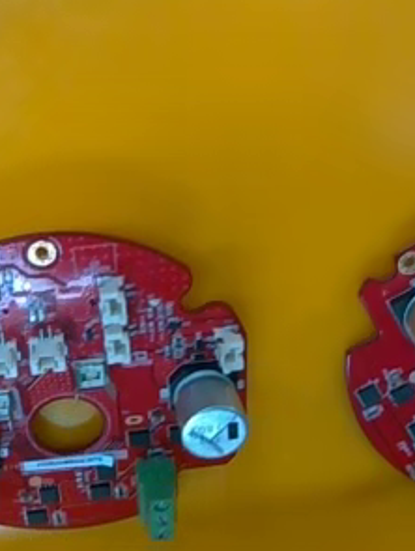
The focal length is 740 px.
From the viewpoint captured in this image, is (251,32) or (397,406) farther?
(397,406)

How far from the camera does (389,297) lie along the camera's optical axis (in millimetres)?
191

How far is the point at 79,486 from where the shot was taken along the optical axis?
19.3 centimetres

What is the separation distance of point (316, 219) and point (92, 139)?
0.059 m

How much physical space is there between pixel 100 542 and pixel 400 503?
0.295 ft

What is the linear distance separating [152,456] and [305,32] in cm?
11.2

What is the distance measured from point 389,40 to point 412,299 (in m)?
0.063

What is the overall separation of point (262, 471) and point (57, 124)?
11.2 centimetres

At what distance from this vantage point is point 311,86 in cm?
17.4

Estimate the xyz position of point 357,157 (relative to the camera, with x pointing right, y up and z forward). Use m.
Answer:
(0.036, 0.028, 0.182)

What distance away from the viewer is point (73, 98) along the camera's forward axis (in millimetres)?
164

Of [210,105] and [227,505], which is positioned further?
[227,505]

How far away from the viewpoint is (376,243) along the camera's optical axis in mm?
191

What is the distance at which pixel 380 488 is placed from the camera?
0.720 ft

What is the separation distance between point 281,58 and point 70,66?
0.048m

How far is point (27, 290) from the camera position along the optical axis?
6.41 inches

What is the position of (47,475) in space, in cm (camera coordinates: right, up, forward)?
(-4.2, -5.3, 19.1)

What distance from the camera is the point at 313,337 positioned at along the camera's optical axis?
197 millimetres

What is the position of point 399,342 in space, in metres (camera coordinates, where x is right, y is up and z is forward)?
(0.049, -0.018, 0.196)

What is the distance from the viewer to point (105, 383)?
0.178 m
